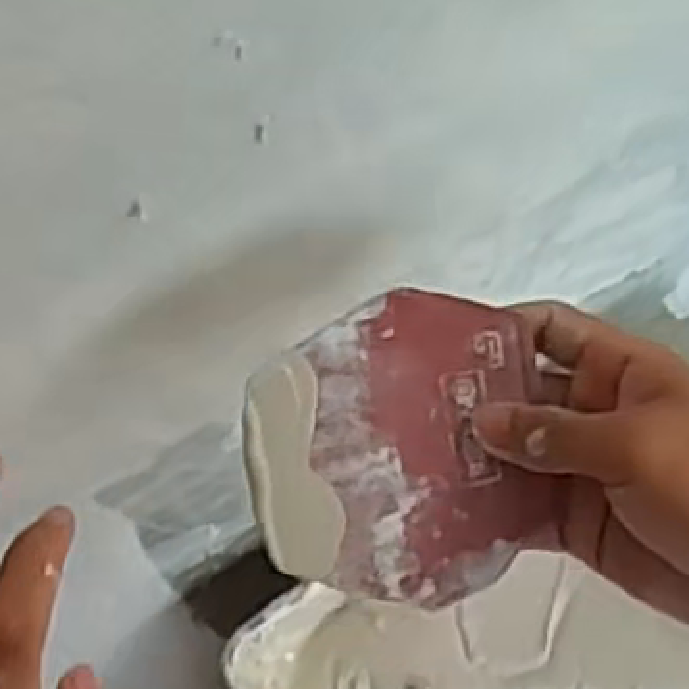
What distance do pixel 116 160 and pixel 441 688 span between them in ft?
1.512

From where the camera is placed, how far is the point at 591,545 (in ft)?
1.351

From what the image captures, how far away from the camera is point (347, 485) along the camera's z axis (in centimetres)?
39.3

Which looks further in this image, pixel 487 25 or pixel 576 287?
pixel 576 287

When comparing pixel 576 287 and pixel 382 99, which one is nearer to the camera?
pixel 382 99

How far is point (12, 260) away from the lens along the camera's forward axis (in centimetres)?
37.1

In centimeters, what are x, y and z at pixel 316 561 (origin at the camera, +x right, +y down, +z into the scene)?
(-0.8, 6.7, 38.8)

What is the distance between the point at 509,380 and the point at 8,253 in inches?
6.38

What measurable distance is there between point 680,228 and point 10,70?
46.0 cm

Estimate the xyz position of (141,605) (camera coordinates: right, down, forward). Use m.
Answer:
(-0.111, 0.143, 0.692)

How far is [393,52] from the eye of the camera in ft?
1.277

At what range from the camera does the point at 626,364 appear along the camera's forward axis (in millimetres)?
397

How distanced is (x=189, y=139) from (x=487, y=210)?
0.197 meters

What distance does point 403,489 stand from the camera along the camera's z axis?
1.303ft

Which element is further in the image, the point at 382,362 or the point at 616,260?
the point at 616,260

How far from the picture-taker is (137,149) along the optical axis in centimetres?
36.2

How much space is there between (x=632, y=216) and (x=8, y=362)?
0.342 m

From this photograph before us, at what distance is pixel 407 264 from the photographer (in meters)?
0.535

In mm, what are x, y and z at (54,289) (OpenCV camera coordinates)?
(-90, -17, 393)

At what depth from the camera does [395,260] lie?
524 mm

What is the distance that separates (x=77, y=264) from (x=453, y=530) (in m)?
0.145
